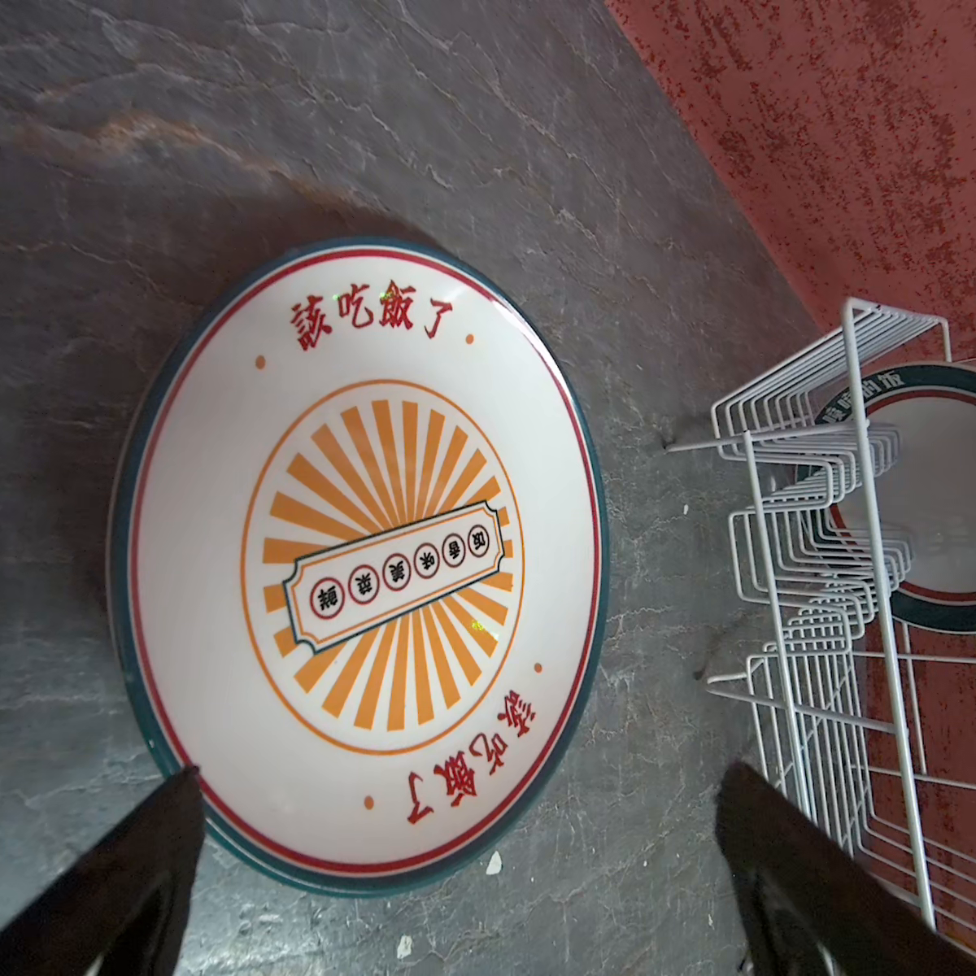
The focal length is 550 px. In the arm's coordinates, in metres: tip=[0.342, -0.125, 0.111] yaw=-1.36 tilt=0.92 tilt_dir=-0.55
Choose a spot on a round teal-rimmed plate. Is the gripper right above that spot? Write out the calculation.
Round teal-rimmed plate: at (361, 523)
Spot straight below the gripper: (247, 710)
Offset right in the picture ≈ 0.038 m
Offset up in the picture ≈ 0.053 m
Picture right, in the arm's axes = (cos(yaw), sin(yaw)) = (cos(-1.36), sin(-1.36)) = (0.209, -0.978)
Picture up, in the arm's axes = (-sin(yaw), cos(yaw)) = (0.978, 0.209)
Move = offset right · picture right + offset up · picture up = 0.038 · (0.209, -0.978) + 0.053 · (0.978, 0.209) = (0.060, -0.026) m
New position = tip + move = (0.342, -0.125) + (0.060, -0.026) = (0.402, -0.151) m
Distance to move = √(0.060² + (-0.026)²) = 0.065 m
Lined up (within 0.02 m)? 0.065 ≥ 0.02, so no
